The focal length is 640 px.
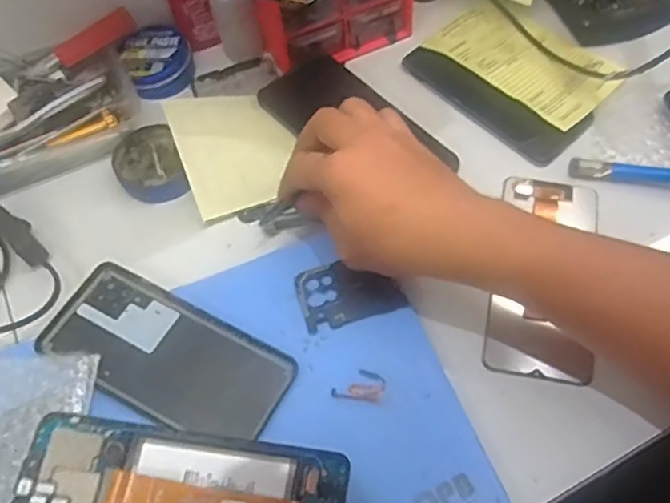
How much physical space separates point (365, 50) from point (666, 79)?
0.873 ft

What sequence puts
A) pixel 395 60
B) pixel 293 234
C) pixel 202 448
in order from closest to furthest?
pixel 202 448, pixel 293 234, pixel 395 60

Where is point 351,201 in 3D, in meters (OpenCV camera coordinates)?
(0.010, -0.030, 0.377)

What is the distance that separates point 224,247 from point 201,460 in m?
0.188

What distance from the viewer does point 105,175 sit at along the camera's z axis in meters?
0.516

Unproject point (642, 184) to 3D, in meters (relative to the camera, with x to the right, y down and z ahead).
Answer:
(0.235, -0.051, 0.468)

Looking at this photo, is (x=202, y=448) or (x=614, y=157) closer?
(x=202, y=448)

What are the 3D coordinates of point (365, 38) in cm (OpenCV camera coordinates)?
(2.7, -18.8, 56.4)

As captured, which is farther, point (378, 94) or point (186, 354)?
point (378, 94)

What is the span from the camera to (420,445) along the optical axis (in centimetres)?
39.0

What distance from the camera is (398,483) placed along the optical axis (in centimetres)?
38.0

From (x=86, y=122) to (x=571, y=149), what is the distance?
1.274ft

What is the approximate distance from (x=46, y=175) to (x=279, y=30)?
0.702 feet

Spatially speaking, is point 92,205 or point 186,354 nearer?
point 186,354

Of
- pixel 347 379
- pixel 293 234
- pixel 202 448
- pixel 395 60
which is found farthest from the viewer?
pixel 395 60

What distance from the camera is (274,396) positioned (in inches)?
16.23

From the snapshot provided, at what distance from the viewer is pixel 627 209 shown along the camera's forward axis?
1.536ft

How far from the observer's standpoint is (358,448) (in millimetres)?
389

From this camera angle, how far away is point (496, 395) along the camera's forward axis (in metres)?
0.407

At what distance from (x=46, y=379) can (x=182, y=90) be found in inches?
10.94

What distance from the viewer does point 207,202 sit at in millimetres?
483

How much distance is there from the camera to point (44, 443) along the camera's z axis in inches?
13.24

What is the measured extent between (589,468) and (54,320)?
0.364 meters
